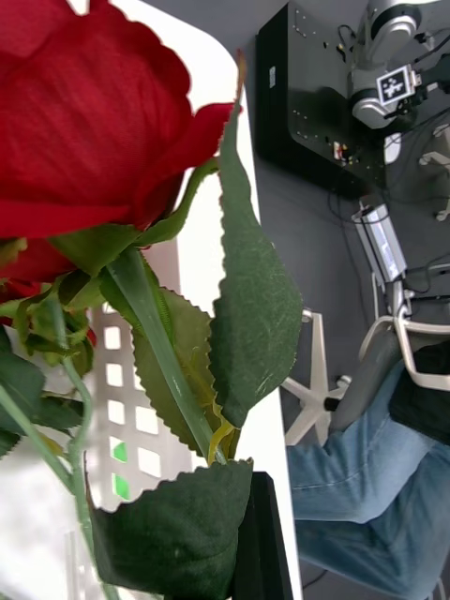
How far from the camera would you say the spot at pixel <37, 547> is? Round it. Write numbers in words. -> twenty-three centimetres
How far is the spot at pixel <120, 415> from where the picture was taken? Round it. Write numbers in words. -> twenty-five centimetres
Can you estimate how far the spot at pixel <262, 138> is from the spot at pixel <285, 174>? Round it. Write numbers in words. -> twenty-one centimetres
Based on this photo, what's the distance between the spot at pixel <37, 547> and the spot at pixel <120, 415>? Round it. Write numbers in words. -> nine centimetres
Estimate the distance from the camera to the spot at pixel <262, 138>. Round it. Write numbers in words. -> one hundred forty-five centimetres
Camera-wise, the spot at pixel <365, 163> or the spot at pixel <393, 214>, which is closer? -> the spot at pixel <365, 163>
